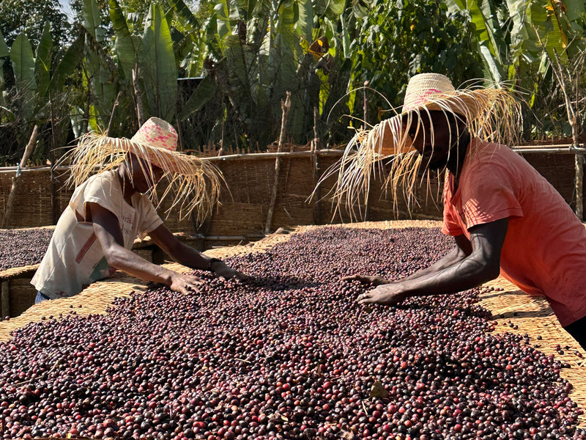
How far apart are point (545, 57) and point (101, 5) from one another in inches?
453

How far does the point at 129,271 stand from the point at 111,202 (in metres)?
0.40

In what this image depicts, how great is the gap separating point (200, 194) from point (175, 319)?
512 cm

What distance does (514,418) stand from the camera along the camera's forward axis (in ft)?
5.15

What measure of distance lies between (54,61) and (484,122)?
38.8 feet

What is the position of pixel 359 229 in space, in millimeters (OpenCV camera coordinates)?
(665, 92, 5543)

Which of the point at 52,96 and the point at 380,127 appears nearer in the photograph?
the point at 380,127

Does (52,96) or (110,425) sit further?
(52,96)

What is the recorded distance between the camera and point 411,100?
223cm

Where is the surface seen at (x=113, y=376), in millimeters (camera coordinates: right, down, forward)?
(-615, 534, 1890)

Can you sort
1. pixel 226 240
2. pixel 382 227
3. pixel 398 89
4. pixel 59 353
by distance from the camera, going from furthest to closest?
pixel 398 89
pixel 226 240
pixel 382 227
pixel 59 353

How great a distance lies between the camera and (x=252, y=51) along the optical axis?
1012 cm

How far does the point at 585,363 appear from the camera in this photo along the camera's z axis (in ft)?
5.99

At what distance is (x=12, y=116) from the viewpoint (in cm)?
1134

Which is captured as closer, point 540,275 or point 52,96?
point 540,275

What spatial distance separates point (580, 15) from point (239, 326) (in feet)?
24.8

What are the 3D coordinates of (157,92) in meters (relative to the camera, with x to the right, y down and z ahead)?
(-2.29, -2.14, 9.31)

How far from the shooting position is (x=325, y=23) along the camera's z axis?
1087 cm

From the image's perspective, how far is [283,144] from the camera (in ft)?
22.7

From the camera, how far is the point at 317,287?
2.92 m

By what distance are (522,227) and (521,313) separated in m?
0.38

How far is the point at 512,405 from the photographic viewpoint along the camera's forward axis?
63.3 inches

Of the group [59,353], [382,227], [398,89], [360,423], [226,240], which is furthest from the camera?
[398,89]
